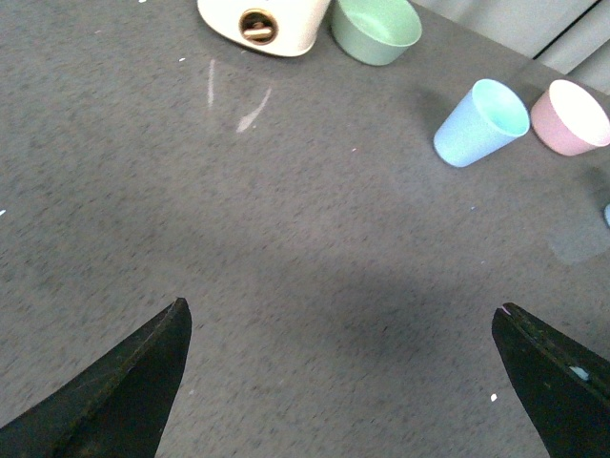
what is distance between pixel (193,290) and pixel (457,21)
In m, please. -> I'd say 0.60 m.
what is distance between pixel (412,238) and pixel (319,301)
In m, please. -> I'd say 0.13 m.
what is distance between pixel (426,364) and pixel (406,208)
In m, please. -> I'd say 0.16 m.
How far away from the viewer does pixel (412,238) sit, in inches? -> Around 15 in.
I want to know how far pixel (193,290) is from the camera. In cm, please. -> It's roughly 29 cm from the lens.
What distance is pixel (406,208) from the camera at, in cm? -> The depth is 40 cm.
